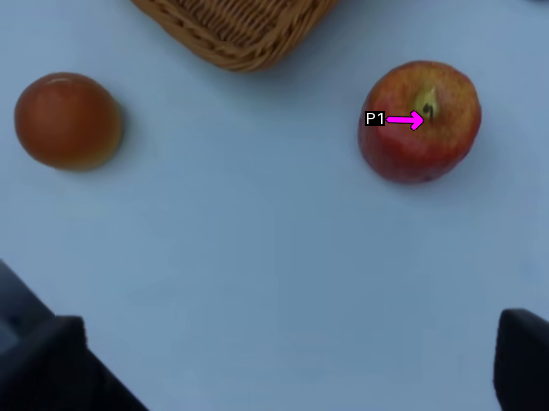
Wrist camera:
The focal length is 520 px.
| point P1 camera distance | 31.0 centimetres |
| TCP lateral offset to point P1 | 8.4 centimetres to the right |
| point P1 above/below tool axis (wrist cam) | 0.5 centimetres up |
